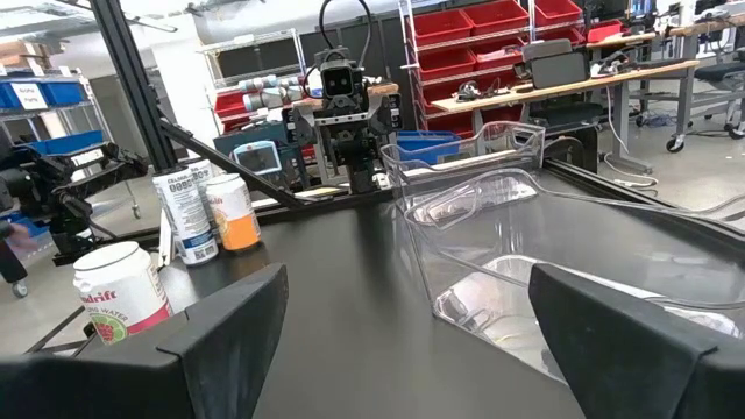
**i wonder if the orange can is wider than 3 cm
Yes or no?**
Yes

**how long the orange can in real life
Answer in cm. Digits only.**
12.4

